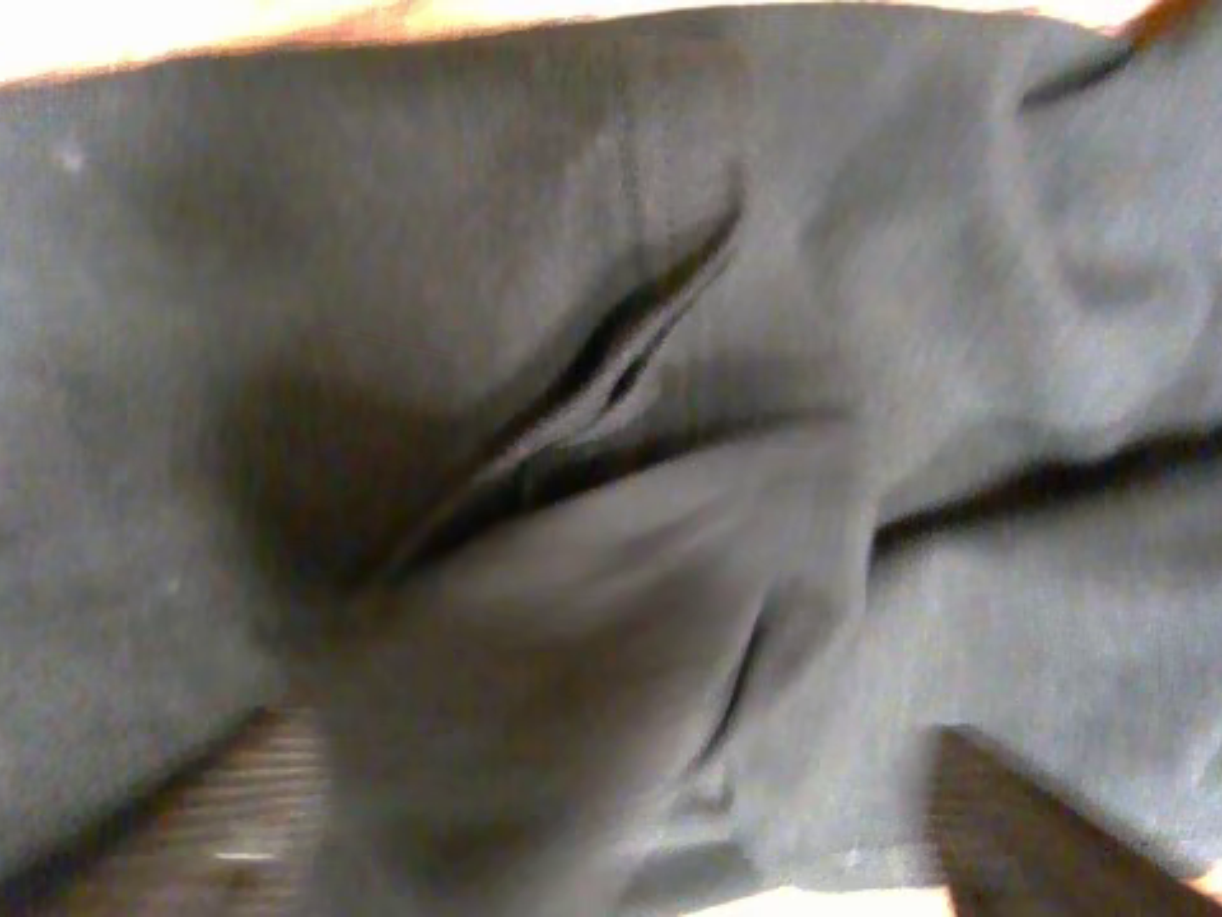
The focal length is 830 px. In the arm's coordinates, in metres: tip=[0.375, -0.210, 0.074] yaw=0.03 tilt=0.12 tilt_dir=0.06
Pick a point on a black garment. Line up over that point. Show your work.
Black garment: pixel (518, 370)
Going straight down, the gripper lands at: (573, 475)
Error right in the picture ≈ -0.010 m
Error up in the picture ≈ 0.020 m
Picture right, in the arm's axes = (cos(yaw), sin(yaw)) = (cos(0.03), sin(0.03)) = (1.000, 0.030)
Picture up, in the arm's axes = (-sin(yaw), cos(yaw)) = (-0.030, 1.000)
Move = error right × picture right + error up × picture up = -0.010 × (1.000, 0.030) + 0.020 × (-0.030, 1.000) = (-0.011, 0.020) m
Goal = tip + move = (0.375, -0.210) + (-0.011, 0.020) = (0.364, -0.190) m
Length of the move = √((-0.011)² + 0.020²) = 0.023 m
Lined up already (within 0.02 m)? 0.023 ≥ 0.02, so no
